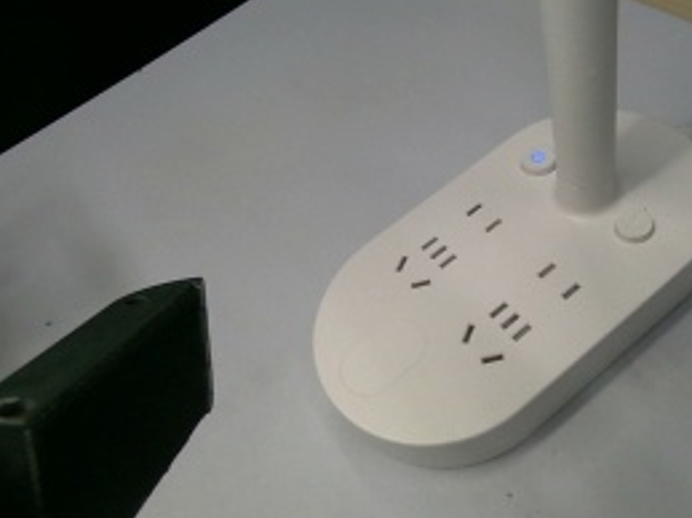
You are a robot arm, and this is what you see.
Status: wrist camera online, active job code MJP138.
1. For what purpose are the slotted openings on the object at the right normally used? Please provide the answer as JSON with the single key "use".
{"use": "plugging in electrical devices to supply them with power"}
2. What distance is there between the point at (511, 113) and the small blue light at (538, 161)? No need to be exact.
roughly 74 mm
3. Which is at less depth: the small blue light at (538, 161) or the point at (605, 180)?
the point at (605, 180)
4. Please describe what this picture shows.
The picture shows a rounded white base with power sockets, two round buttons and an upright white post, resting on a pale grey surface, with a dark green angular object at the lower left and a black area at the upper left.
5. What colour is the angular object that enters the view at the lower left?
It is dark green.
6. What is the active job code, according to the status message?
MJP138
